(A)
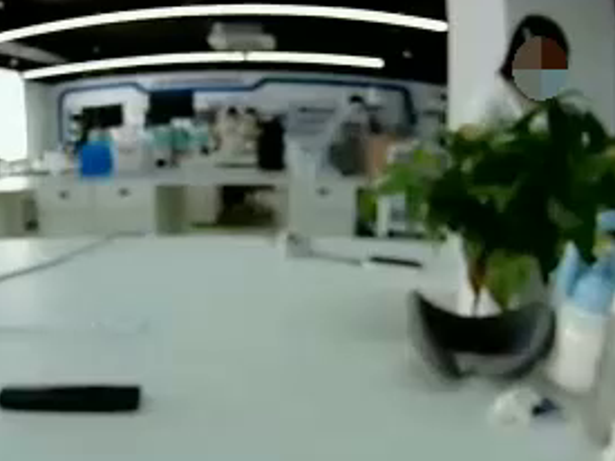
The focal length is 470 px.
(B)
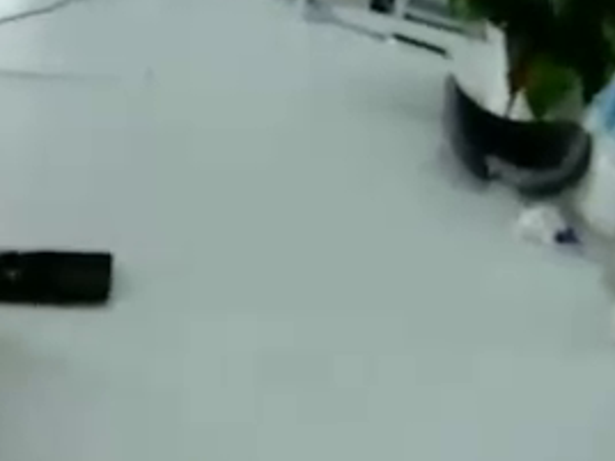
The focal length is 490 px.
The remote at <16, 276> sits 0.24m from the camera.
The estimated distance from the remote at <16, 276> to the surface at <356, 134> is 0.36m.
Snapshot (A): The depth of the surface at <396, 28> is 4.72m.
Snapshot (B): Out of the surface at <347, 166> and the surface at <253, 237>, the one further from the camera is the surface at <347, 166>.
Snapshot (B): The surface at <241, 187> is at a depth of 0.39m.
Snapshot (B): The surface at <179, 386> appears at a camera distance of 0.24m.
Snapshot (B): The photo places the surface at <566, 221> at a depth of 0.44m.
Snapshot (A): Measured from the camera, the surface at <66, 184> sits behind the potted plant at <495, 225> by 2.01m.
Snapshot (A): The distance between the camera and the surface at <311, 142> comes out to 3.30m.
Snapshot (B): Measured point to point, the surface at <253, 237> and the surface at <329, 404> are 0.14m apart.
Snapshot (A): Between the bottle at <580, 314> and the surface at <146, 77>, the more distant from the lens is the surface at <146, 77>.
